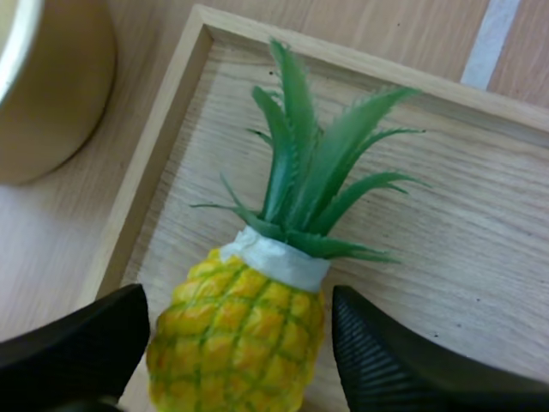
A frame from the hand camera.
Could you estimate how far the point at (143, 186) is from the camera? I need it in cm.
The point at (143, 186) sits about 15.4 cm away.
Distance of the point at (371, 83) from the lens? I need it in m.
Its depth is about 0.143 m.
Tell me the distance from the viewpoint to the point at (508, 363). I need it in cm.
Estimated at 13.5 cm.
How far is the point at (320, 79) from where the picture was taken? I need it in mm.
It's 152 mm away.
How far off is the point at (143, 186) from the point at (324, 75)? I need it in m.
Approximately 0.098 m.
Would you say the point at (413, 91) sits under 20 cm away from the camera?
Yes.
